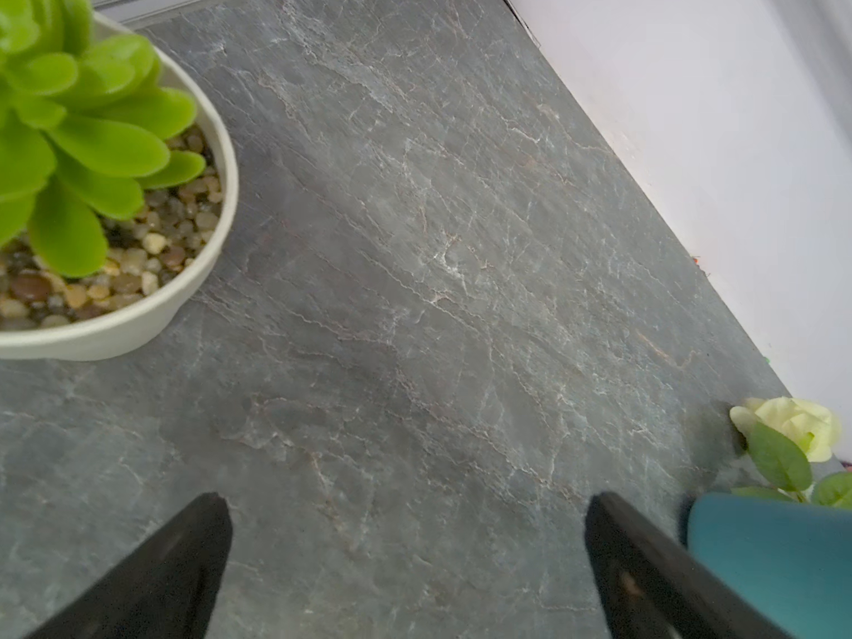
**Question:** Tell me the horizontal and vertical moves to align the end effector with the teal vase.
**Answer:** right 27.5cm / down 16.4cm

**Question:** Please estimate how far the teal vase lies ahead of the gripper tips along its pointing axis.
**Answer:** 7.7cm

